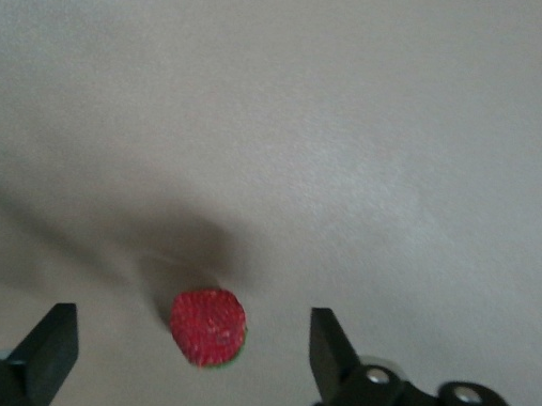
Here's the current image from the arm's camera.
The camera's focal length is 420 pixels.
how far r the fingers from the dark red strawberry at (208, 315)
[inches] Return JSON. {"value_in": 0.7}
